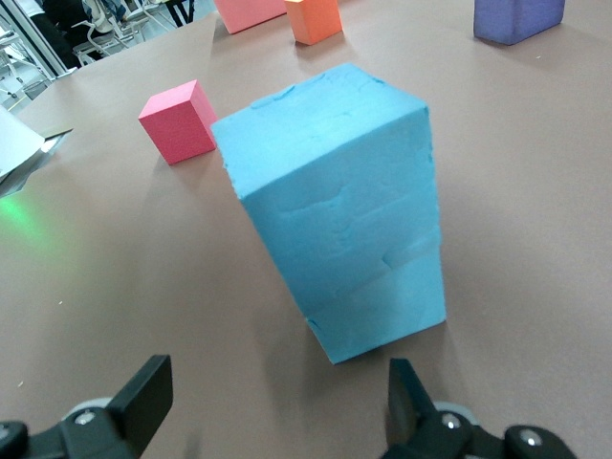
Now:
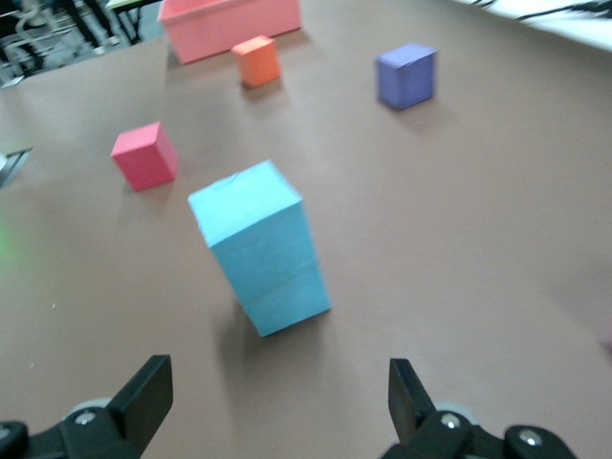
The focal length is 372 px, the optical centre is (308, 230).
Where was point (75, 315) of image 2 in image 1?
[82, 315]
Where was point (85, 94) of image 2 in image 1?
[130, 74]
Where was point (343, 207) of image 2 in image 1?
[444, 168]
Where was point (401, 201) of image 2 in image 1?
[537, 156]
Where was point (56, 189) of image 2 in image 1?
[88, 168]
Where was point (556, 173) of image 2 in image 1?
out of view
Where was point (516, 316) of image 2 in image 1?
out of view
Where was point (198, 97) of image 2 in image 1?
[246, 62]
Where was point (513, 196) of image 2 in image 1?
out of view
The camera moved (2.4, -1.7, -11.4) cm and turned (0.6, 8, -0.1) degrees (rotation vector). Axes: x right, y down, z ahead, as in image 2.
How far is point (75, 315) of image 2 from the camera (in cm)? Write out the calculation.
Match in image 1: (82, 315)
Lens distortion: small
Without the rotation = (82, 315) rotated by (-0.6, -8, 0.1) degrees = (3, 328)
Parallax in x = 3 - 75 = -72 px
Pixels from centre = 3 - 308 = -305 px
Depth = (focal length × move right - pixels from centre × move ahead) / parallax = (372 × 2.4 - (-305) × (-11.4)) / (-72) = (892.8 - 3477) / (-72) = -2584.2 / (-72) = 35.9 cm
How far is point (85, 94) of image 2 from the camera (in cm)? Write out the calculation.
Match in image 1: (130, 74)
Lens distortion: small
Without the rotation = (130, 74) rotated by (-0.6, -8, 0.1) degrees = (62, 66)
Parallax in y = 66 - 94 = -28 px
Pixels from centre = 66 - 230 = -164 px
Depth = (focal length × move down - pixels from centre × move ahead) / parallax = (372 × (-1.7) - (-164) × (-11.4)) / (-28) = (-632.4 - 1869.6) / (-28) = -2502 / (-28) = 89.4 cm
